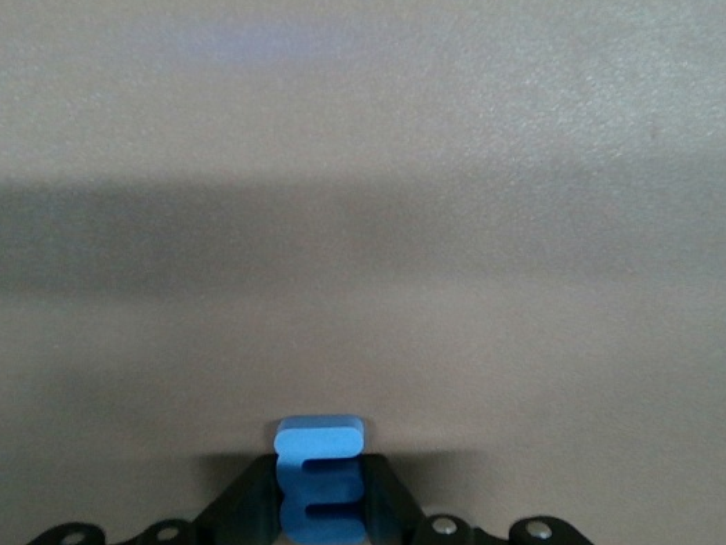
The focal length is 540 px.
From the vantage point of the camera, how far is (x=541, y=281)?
0.469 feet

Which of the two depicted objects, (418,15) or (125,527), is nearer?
(418,15)

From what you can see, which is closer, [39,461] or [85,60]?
[85,60]

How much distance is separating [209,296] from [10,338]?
0.186 feet

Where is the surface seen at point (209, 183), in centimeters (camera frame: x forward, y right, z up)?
(13.7, -3.9, 2.3)

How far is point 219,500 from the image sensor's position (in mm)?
127

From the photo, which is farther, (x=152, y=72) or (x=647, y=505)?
(x=647, y=505)

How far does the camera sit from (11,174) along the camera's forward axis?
136 millimetres

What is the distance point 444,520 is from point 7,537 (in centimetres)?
13.3

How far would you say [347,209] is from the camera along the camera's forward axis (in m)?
0.139

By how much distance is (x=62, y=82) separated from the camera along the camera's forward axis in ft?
0.432

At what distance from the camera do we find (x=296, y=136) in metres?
0.135

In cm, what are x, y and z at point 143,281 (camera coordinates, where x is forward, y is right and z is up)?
(14.2, -5.9, -0.2)

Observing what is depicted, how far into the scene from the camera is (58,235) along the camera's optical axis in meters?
0.139

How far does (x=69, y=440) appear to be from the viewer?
0.150 metres

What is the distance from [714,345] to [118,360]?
16.4 centimetres

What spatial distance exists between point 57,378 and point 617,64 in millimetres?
169

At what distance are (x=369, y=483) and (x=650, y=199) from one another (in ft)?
0.342

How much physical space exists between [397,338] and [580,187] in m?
0.062

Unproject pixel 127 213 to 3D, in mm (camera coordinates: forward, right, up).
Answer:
(138, -61, 15)

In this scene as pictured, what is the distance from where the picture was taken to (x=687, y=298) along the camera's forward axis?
0.144 m
